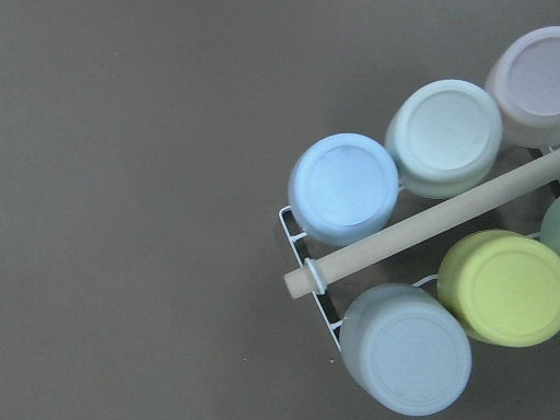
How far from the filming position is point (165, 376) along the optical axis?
1.378 ft

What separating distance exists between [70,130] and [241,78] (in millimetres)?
160

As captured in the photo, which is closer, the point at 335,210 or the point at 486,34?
the point at 335,210

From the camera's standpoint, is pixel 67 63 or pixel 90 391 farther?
pixel 67 63

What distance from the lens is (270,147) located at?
0.45 meters

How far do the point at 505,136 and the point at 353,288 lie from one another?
0.18 m

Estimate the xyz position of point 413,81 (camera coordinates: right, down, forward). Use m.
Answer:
(0.119, -0.114, 0.448)

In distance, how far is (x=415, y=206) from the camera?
1.411 ft

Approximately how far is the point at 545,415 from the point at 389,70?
0.31 m

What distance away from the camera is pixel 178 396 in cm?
41.7

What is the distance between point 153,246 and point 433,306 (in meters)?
0.26

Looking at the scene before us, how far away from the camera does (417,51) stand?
0.45 m

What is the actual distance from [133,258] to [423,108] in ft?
0.91

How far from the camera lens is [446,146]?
27.8 centimetres

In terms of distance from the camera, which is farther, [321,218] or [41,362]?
[41,362]

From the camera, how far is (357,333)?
28.3cm

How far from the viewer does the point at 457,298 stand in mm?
276

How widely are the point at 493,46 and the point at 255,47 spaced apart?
0.21m

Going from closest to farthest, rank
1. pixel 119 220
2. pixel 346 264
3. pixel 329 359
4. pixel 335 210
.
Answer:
pixel 346 264 < pixel 335 210 < pixel 329 359 < pixel 119 220

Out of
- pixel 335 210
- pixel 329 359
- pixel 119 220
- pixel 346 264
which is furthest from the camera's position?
pixel 119 220

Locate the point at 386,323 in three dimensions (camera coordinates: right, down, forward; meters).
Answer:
(0.055, 0.059, 0.263)

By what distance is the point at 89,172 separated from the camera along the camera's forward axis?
453 mm

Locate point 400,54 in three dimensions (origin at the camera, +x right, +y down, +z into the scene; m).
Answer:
(0.108, -0.140, 0.453)
